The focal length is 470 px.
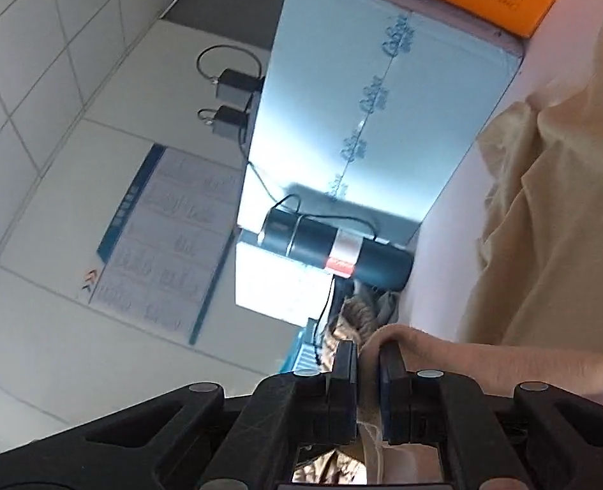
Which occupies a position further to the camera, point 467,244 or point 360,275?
point 360,275

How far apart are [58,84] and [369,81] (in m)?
2.760

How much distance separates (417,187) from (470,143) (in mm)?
106

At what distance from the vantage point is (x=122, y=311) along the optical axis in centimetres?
257.3

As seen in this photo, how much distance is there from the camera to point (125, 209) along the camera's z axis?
9.283 feet

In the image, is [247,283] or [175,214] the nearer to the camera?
[247,283]

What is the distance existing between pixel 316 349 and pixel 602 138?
730 mm

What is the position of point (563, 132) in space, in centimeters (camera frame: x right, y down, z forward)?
(18.2, -8.0, 29.4)

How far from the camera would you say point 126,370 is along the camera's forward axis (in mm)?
2436

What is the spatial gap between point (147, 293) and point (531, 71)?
2.518 metres

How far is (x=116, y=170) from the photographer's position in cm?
293.7

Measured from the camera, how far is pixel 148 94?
126.71 inches

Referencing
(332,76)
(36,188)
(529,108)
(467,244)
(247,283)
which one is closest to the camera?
(529,108)

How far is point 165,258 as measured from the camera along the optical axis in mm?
2740

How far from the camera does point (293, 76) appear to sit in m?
0.563

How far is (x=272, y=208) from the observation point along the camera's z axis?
2.255 ft

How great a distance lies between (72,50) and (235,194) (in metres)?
1.435

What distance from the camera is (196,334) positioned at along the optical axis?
2.583 meters

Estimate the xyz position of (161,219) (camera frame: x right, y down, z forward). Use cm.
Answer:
(-86.1, -15.0, 284.0)

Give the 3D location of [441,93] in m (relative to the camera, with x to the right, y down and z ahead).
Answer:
(0.161, -0.178, 0.523)

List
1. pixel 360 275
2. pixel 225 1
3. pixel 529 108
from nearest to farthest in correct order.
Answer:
pixel 529 108, pixel 360 275, pixel 225 1

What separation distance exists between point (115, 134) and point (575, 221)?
10.585 ft

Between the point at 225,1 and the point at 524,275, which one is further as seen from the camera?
the point at 225,1
